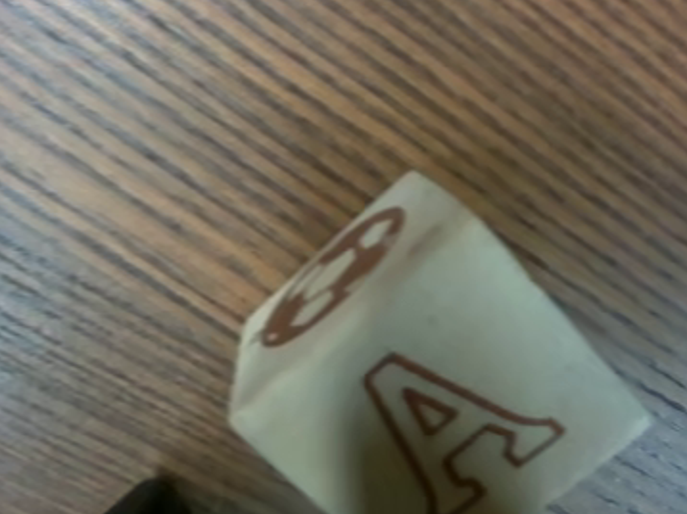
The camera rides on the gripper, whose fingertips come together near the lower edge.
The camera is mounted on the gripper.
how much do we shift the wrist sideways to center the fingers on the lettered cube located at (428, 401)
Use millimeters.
13 right
